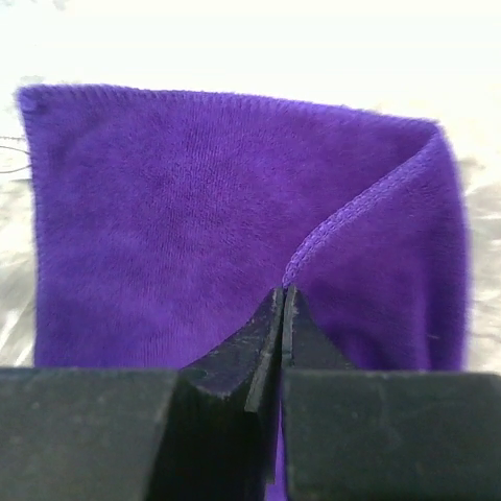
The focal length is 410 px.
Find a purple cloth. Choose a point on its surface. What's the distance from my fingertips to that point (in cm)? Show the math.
Where the fingertips would meet: at (285, 299), depth ≈ 14.9 cm
Purple cloth: at (184, 204), depth ≈ 17.2 cm
Forward = object depth − fingertip depth = 17.2 − 14.9 = 2.3 cm
Right of the fingertips ≈ -4.3 cm
Down from the fingertips ≈ -3.7 cm
Straight-line distance = √(forward² + right² + down²) = √(2.3² + (-4.3)² + (-3.7)²) = 6.1 cm
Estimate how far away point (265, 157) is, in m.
0.166
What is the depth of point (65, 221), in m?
0.177
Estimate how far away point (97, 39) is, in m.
0.164
